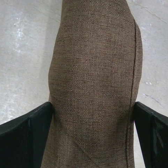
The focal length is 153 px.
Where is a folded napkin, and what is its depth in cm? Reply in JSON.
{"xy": [94, 70], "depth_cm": 12.1}
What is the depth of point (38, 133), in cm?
10.3
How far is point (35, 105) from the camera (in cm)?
18.3
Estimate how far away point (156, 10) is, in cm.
20.1
